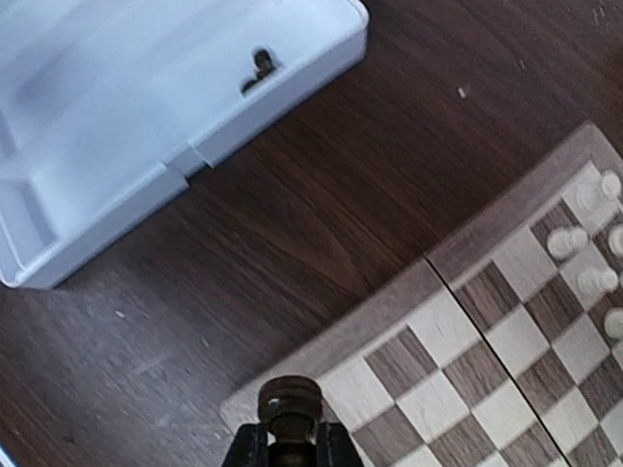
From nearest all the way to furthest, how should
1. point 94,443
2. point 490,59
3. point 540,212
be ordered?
point 540,212, point 94,443, point 490,59

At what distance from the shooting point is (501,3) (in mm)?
294

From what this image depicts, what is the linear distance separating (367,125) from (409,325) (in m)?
0.127

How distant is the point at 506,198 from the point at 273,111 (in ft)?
0.491

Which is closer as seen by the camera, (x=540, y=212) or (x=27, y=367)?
(x=540, y=212)

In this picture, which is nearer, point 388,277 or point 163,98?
point 388,277

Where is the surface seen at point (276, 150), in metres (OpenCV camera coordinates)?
(-0.022, -0.053, 0.288)

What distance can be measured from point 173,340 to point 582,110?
1.032 ft

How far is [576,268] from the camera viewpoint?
237 mm

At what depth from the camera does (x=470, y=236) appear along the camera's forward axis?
24.5 cm

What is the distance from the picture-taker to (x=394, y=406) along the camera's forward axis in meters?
0.234

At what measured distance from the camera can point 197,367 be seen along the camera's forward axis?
0.270 metres

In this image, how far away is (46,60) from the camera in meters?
0.307

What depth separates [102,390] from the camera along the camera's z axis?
0.272 meters

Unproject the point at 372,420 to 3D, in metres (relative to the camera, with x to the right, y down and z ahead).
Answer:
(0.034, 0.101, 0.234)

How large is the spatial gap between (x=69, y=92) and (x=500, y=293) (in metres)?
0.326

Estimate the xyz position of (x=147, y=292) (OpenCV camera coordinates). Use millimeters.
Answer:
(-104, 39, 280)

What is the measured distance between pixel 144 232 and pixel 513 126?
0.252 meters

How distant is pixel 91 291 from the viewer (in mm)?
283

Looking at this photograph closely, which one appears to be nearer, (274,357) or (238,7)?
(274,357)

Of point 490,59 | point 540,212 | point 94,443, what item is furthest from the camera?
point 490,59

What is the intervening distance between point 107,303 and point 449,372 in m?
0.214

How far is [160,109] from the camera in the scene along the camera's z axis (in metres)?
0.296
